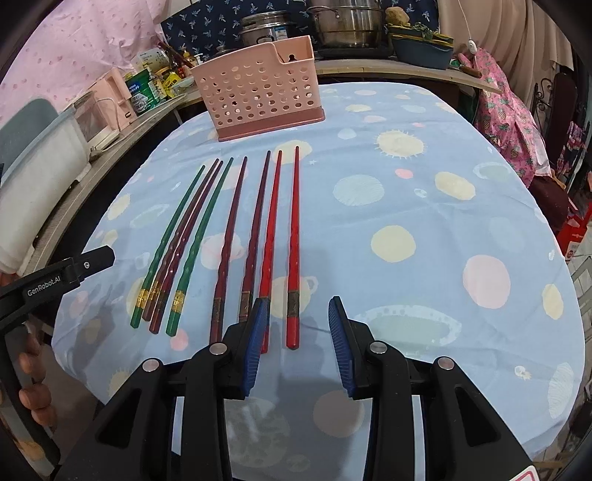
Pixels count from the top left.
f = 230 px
Between the spot at 196,263 and the spot at 414,344, the nearer to the camera turns out to be the spot at 414,344.
The distance from the camera to the spot at 328,411 is 11cm.
From the look of it, the spot at 352,338 is 8cm from the camera.
Going straight from the spot at 328,411 to the spot at 196,263 covers 16cm.
Ranking the spot at 325,265 and the spot at 390,172 by depth, the farther comes out as the spot at 390,172.
